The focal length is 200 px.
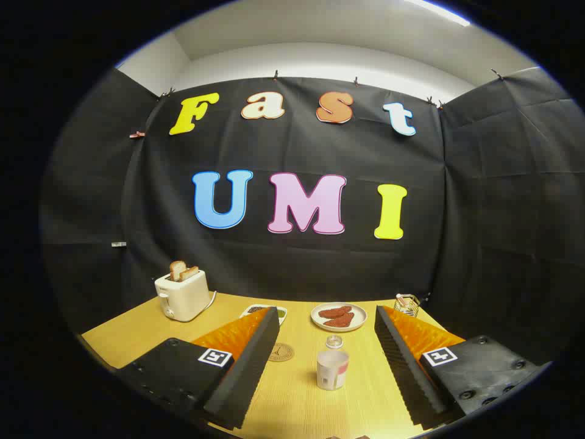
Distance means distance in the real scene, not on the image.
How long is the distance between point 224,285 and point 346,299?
596 millimetres

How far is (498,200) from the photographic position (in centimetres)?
51.1

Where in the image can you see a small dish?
(283, 312)

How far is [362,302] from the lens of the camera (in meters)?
0.73

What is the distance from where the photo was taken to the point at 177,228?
91.5cm

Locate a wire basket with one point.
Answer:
[406, 303]

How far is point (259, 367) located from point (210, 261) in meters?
0.91

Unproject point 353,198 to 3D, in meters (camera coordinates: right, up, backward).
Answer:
(0.277, 0.113, -0.877)

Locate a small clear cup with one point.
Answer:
(334,341)

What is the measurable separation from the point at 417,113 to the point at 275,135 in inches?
34.48

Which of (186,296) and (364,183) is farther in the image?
(364,183)

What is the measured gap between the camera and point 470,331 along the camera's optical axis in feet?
1.60

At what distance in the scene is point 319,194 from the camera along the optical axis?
34.76 inches

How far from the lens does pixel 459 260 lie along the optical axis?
71.2 cm

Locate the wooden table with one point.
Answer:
[301, 396]

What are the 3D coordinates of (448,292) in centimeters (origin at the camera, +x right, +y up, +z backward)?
(77.8, -43.1, -72.1)

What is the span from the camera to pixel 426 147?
2.869 feet

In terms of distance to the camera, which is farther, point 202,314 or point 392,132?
point 392,132

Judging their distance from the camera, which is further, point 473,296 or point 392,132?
point 392,132

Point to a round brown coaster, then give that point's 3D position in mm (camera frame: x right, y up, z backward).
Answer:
[281,352], at (-50, -387, -408)

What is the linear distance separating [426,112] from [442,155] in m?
0.37

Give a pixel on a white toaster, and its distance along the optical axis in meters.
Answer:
[183,295], 0.533 meters

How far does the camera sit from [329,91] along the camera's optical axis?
916 mm
